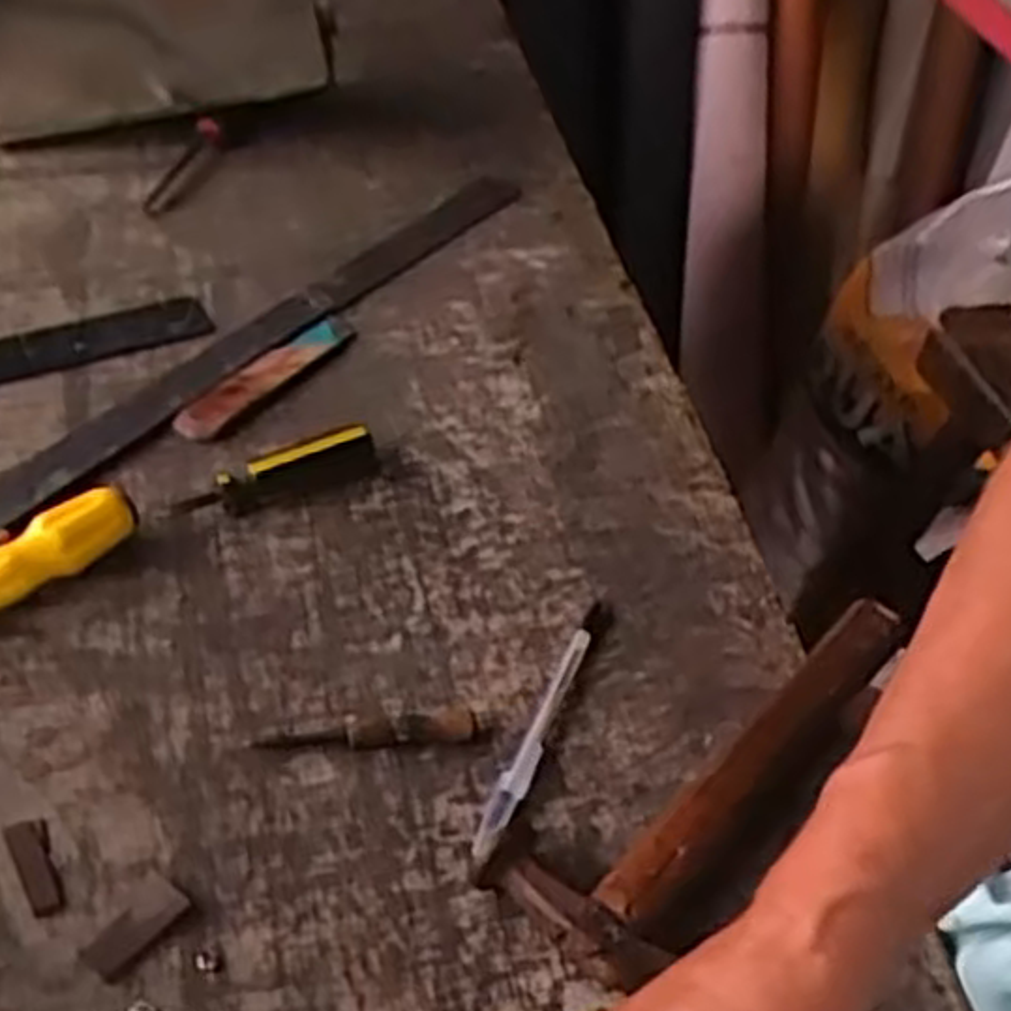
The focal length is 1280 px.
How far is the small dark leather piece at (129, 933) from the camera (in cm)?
48.1
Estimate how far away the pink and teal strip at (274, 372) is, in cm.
70.5
